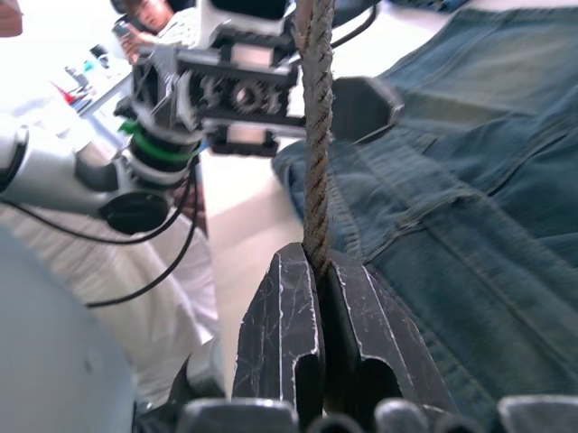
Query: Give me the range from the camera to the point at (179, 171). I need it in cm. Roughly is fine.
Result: Close to 34 centimetres.
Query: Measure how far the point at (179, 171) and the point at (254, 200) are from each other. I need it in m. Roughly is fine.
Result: Looks like 0.12 metres.
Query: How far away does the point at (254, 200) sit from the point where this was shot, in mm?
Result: That's 435 millimetres.
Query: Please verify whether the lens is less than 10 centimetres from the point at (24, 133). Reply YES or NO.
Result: NO.
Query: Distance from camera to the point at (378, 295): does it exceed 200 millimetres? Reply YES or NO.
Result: NO.
